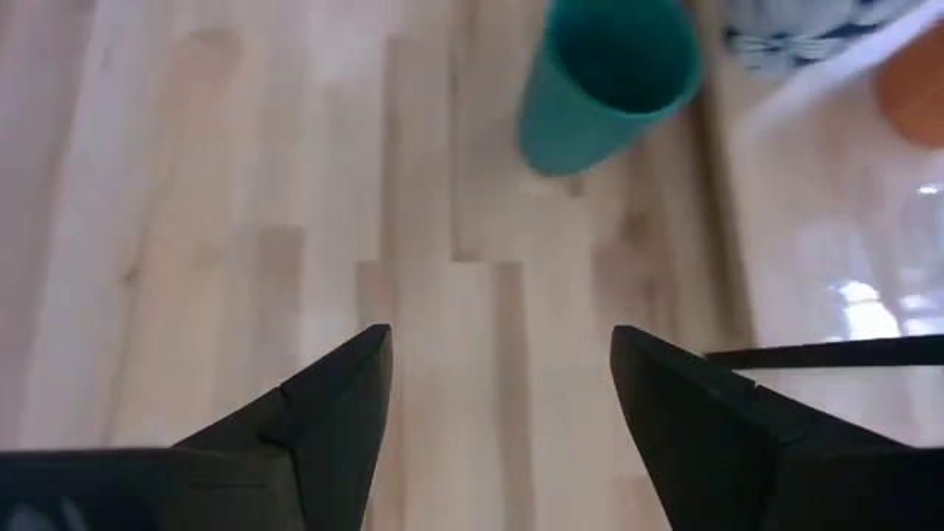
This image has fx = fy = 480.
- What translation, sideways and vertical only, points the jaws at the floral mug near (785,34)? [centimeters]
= right: 17.1, up: 8.4
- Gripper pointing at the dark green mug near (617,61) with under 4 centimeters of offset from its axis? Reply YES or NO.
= NO
